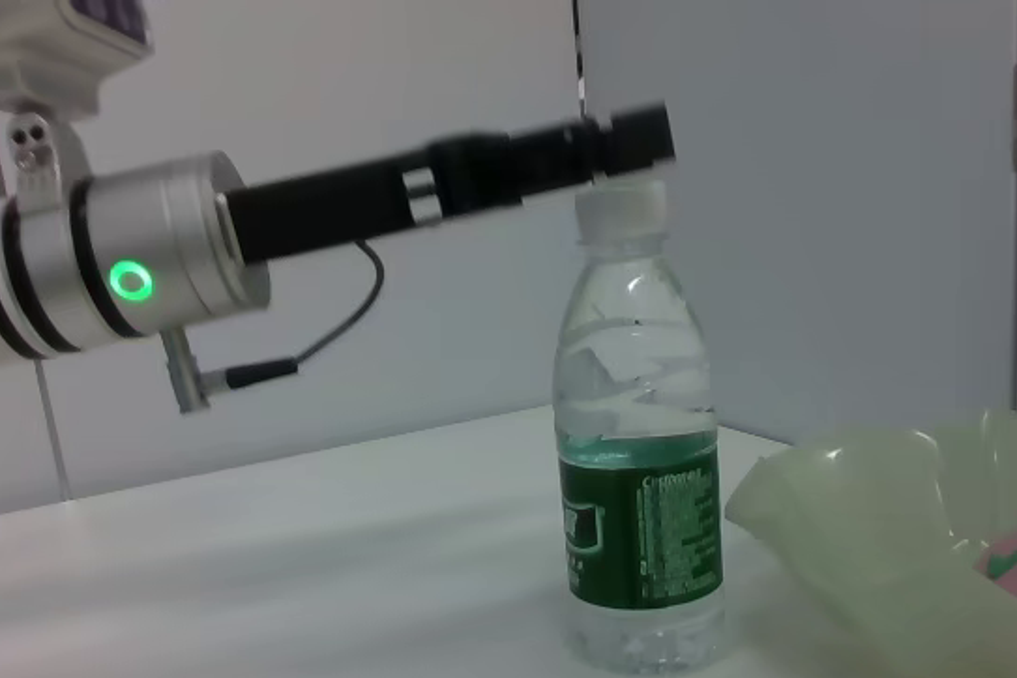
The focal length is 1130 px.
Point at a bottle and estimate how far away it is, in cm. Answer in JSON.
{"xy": [637, 426], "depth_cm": 39.5}
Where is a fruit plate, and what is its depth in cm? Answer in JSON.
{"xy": [883, 519], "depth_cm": 50.2}
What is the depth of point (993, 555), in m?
0.408
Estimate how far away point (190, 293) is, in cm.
39.5
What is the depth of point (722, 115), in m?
0.727
